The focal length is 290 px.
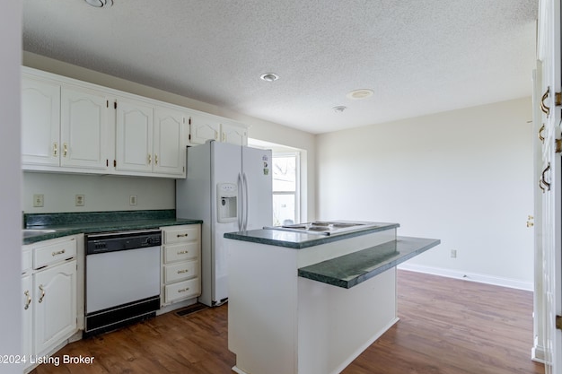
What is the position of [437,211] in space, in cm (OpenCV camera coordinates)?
(239, 37, 443)

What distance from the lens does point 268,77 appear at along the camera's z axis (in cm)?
306

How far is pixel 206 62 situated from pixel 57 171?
5.32 feet

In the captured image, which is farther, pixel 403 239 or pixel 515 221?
pixel 515 221

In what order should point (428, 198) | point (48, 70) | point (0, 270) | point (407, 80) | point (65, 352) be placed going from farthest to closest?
point (428, 198), point (407, 80), point (48, 70), point (65, 352), point (0, 270)

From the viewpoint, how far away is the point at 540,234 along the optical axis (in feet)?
6.63

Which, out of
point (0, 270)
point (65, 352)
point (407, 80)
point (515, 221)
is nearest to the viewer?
point (0, 270)

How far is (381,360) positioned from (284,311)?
1.00 meters

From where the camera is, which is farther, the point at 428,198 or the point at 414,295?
the point at 428,198

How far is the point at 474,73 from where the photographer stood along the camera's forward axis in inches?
119

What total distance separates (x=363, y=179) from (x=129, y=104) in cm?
385

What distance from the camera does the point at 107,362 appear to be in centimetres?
208

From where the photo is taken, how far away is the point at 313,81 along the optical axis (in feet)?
10.4

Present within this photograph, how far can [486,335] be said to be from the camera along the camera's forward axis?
2495mm

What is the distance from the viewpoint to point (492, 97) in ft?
12.3

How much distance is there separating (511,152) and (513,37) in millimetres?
2065

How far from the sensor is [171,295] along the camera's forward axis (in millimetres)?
2966

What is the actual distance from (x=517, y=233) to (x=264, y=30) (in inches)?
159

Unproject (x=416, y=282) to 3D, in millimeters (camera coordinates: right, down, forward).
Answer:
(1867, 1327, 4010)

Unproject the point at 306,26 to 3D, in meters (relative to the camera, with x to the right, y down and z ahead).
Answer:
(0.19, -1.20, 2.15)

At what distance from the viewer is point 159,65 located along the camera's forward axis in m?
2.78

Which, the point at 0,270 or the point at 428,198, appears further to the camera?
the point at 428,198

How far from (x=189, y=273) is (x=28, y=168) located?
67.5 inches
